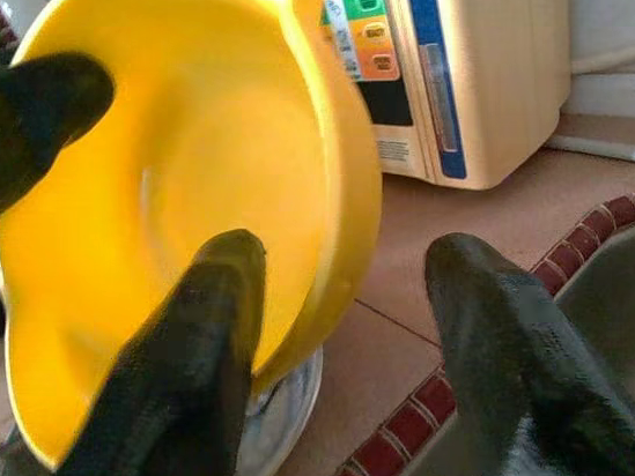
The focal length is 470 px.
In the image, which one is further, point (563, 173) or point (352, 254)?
point (563, 173)

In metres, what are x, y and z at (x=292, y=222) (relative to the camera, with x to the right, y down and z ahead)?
(-0.008, -0.005, 0.144)

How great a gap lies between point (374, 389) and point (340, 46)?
221 mm

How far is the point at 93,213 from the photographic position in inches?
6.51

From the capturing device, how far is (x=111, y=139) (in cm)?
15.7

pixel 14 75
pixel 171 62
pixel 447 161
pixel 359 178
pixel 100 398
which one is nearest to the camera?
pixel 100 398

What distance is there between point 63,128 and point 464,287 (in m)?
0.115

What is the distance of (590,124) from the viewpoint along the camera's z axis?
36.1 centimetres

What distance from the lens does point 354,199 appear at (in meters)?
0.085

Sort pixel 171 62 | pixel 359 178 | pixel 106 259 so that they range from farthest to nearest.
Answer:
pixel 106 259, pixel 171 62, pixel 359 178

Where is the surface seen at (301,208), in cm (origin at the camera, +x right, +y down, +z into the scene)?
(-0.5, -0.9, 14.1)

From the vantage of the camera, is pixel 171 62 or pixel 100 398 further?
pixel 171 62

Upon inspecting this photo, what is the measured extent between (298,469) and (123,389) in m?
0.170

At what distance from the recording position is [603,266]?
0.279 metres

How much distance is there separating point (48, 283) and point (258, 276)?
0.098 metres

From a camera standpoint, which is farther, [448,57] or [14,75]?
[448,57]

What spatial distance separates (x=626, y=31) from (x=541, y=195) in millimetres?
138

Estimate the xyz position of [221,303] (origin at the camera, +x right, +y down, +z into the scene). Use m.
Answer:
(-0.016, 0.011, 0.076)

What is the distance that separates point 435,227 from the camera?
0.318m

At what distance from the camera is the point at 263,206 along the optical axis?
0.151 m

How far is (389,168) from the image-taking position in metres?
0.345

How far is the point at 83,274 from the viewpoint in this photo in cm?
16.3

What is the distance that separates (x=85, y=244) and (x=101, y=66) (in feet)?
0.209
